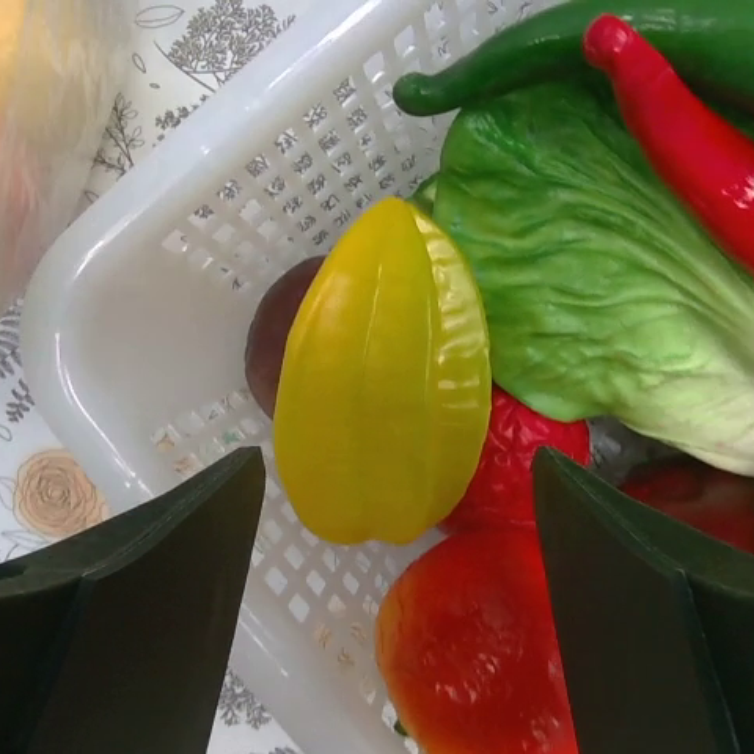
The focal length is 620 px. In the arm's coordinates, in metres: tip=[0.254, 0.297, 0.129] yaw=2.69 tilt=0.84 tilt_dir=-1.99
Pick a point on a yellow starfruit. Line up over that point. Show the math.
Yellow starfruit: pixel (377, 369)
Spot straight below the gripper: (397, 455)
Error right in the picture ≈ -0.004 m
Error up in the picture ≈ 0.022 m
Picture right, in the arm's axes = (cos(yaw), sin(yaw)) = (cos(2.69), sin(2.69)) = (-0.900, 0.436)
Picture up, in the arm's axes = (-sin(yaw), cos(yaw)) = (-0.436, -0.900)
Move = error right × picture right + error up × picture up = -0.004 × (-0.900, 0.436) + 0.022 × (-0.436, -0.900) = (-0.006, -0.022) m
Target = tip + move = (0.254, 0.297) + (-0.006, -0.022) = (0.248, 0.275) m
Distance to move = √((-0.006)² + (-0.022)²) = 0.023 m
Lined up before the move (within 0.02 m)? 0.023 ≥ 0.02, so no
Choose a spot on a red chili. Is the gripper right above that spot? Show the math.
Red chili: pixel (746, 189)
Spot straight below the gripper: (397, 455)
Error right in the picture ≈ 0.079 m
Error up in the picture ≈ 0.063 m
Picture right, in the arm's axes = (cos(yaw), sin(yaw)) = (cos(2.69), sin(2.69)) = (-0.900, 0.436)
Picture up, in the arm's axes = (-sin(yaw), cos(yaw)) = (-0.436, -0.900)
Move = error right × picture right + error up × picture up = 0.079 × (-0.900, 0.436) + 0.063 × (-0.436, -0.900) = (-0.099, -0.022) m
Target = tip + move = (0.254, 0.297) + (-0.099, -0.022) = (0.155, 0.275) m
Distance to move = √((-0.099)² + (-0.022)²) = 0.101 m
Lined up (within 0.02 m)? 0.101 ≥ 0.02, so no
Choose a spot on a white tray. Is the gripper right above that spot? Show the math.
White tray: pixel (135, 314)
Spot straight below the gripper: (397, 455)
Error right in the picture ≈ -0.072 m
Error up in the picture ≈ 0.037 m
Picture right, in the arm's axes = (cos(yaw), sin(yaw)) = (cos(2.69), sin(2.69)) = (-0.900, 0.436)
Picture up, in the arm's axes = (-sin(yaw), cos(yaw)) = (-0.436, -0.900)
Move = error right × picture right + error up × picture up = -0.072 × (-0.900, 0.436) + 0.037 × (-0.436, -0.900) = (0.049, -0.065) m
Target = tip + move = (0.254, 0.297) + (0.049, -0.065) = (0.303, 0.232) m
Distance to move = √(0.049² + (-0.065)²) = 0.081 m
Lined up (within 0.02 m)? 0.081 ≥ 0.02, so no
